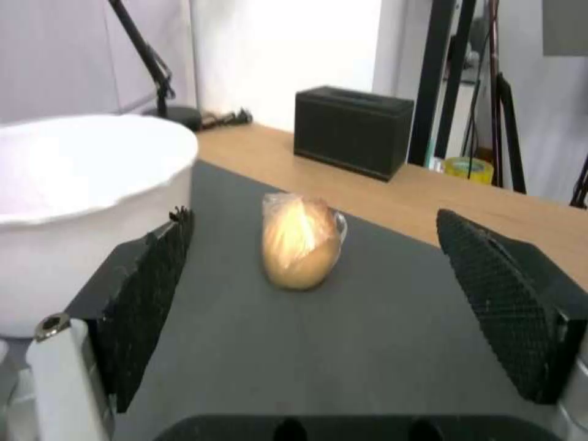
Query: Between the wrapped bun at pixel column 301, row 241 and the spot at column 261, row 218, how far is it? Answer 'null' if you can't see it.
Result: 0.146m
